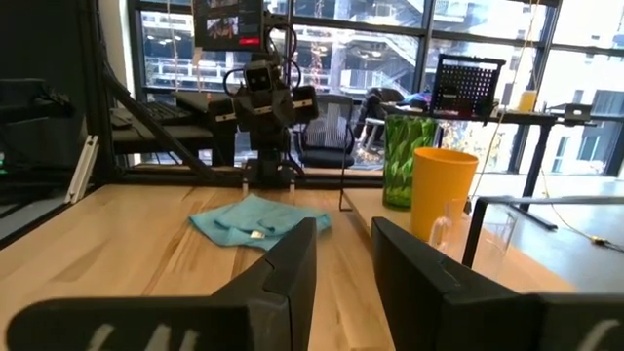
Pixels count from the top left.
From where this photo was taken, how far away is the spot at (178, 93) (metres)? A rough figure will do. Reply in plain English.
Measured from the camera, the spot at (178, 93) is 1.43 m away.
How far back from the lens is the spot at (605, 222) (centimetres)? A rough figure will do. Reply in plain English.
The z-distance from the camera to the spot at (605, 222) is 307 cm.
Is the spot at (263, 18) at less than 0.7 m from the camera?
No.
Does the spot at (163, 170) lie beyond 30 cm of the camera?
Yes.
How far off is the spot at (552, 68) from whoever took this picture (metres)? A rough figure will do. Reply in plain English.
From the lens, the spot at (552, 68) is about 4.40 m away.
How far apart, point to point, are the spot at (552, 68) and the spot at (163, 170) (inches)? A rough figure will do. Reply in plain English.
The distance of the spot at (552, 68) from the spot at (163, 170) is about 211 in.
